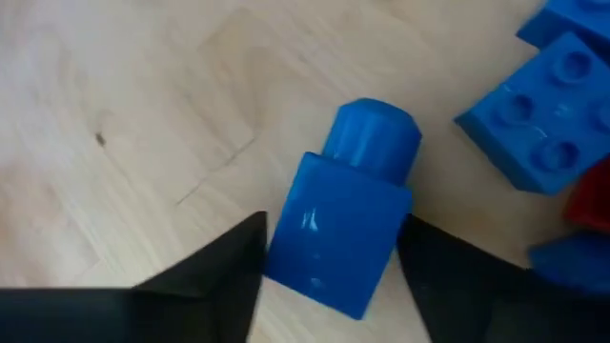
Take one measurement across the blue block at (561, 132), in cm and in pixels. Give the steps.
Actual size ≈ 3.1 cm
Edge pixels: (515, 73), (589, 167)
Apparent size = sqrt((589 - 515)^2 + (167 - 73)^2) = 120 px
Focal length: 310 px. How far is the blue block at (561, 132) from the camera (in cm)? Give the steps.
Distance = focal length * actual size / apparent size = 310 * 3.1 / 120 = 8.0 cm
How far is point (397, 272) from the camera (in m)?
0.110
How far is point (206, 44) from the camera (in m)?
0.124
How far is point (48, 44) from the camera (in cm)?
14.2
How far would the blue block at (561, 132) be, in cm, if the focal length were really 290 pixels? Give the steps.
Distance = focal length * actual size / apparent size = 290 * 3.1 / 120 = 7.5 cm
